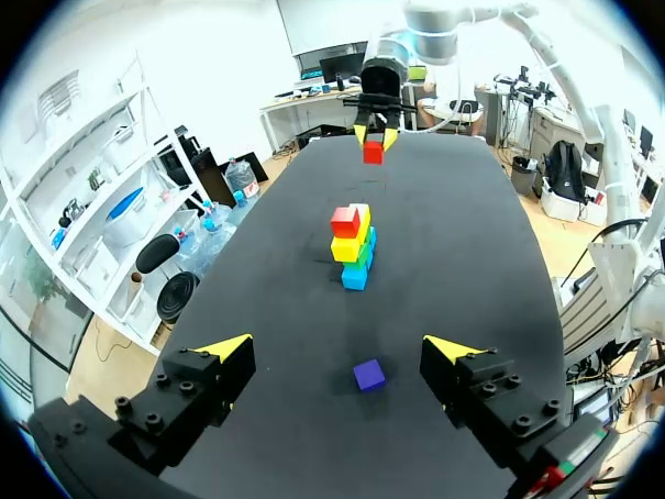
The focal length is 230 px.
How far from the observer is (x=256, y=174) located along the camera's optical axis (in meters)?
2.254

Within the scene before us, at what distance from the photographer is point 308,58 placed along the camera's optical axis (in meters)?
2.593

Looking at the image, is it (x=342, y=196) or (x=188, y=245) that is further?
(x=188, y=245)

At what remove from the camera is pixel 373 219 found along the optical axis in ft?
1.520

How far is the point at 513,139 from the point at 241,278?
10.446ft

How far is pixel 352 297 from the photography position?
0.348 m

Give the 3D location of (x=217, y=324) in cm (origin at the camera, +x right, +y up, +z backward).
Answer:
(-20.6, -13.3, -36.0)

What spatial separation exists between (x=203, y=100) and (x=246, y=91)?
0.646m

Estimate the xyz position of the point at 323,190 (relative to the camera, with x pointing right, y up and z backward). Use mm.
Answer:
(-23, 150, -579)

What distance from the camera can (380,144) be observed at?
13.37 inches

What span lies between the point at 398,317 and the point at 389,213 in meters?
0.231

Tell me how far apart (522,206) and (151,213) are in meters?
1.745

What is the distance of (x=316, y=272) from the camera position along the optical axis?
0.399 m

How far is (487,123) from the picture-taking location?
209.2cm

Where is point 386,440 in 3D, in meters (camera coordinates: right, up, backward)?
(0.061, -0.221, -0.195)

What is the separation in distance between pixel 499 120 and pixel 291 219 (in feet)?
9.237

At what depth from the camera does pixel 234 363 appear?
0.084 metres

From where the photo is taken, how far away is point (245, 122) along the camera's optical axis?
2.391 metres

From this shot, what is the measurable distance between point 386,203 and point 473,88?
2.089m

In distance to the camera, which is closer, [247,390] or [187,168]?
[247,390]

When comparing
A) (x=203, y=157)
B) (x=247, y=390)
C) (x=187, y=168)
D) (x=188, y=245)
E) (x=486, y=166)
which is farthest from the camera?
(x=203, y=157)

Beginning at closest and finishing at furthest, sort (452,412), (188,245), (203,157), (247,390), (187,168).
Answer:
1. (452,412)
2. (247,390)
3. (188,245)
4. (187,168)
5. (203,157)
